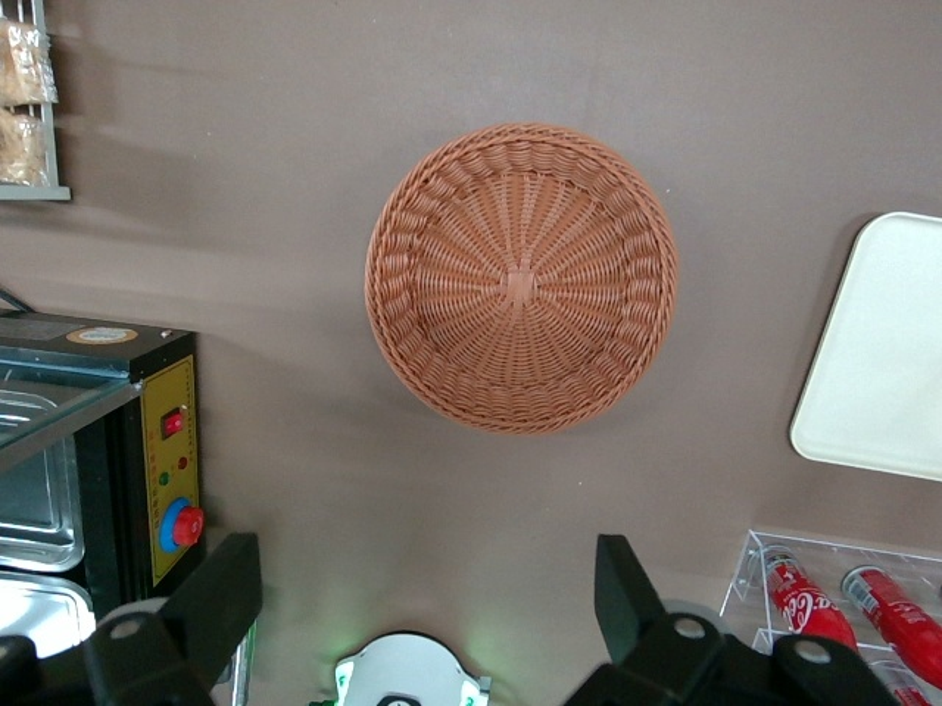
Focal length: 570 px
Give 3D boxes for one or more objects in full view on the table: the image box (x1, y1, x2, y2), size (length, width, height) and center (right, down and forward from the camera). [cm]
round wicker basket: [365, 124, 677, 434], [28.2, 28.0, 5.4], [4.7, -6.8, 56.2] cm

